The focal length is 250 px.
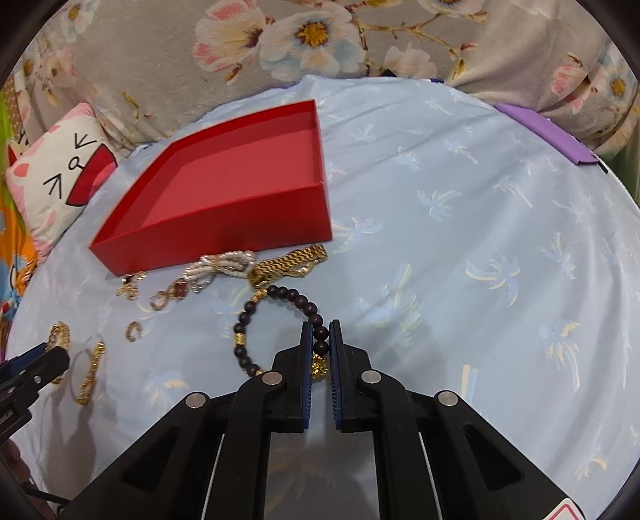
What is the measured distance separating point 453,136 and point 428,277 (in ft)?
0.81

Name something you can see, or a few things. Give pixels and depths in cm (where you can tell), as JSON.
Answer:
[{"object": "empty red box", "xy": [231, 192], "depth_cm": 25.1}, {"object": "pearl bracelet", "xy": [220, 266]}, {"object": "gold watch-style band", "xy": [288, 261]}, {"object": "black bead bracelet", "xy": [250, 307]}]

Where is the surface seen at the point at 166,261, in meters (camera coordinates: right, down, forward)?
(-0.138, -0.007, 0.190)

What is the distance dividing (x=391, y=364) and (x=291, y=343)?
5.6 cm

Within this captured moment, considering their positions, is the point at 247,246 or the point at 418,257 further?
the point at 247,246

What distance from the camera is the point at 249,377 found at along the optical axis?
0.415 feet

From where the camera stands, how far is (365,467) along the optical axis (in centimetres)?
8.8

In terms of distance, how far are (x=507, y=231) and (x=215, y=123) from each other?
52.2 centimetres

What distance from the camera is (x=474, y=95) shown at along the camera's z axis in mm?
379

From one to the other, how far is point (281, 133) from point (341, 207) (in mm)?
210

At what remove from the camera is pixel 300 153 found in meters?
0.28

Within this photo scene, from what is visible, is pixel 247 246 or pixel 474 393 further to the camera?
pixel 247 246

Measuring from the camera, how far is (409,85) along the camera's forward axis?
35.1 cm

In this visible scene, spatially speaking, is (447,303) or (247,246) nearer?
(447,303)

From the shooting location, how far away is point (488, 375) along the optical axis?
0.336ft

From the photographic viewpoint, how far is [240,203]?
0.502 feet

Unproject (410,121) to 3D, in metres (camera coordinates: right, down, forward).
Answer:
(0.133, -0.222, 0.308)

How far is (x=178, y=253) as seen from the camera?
7.22 inches
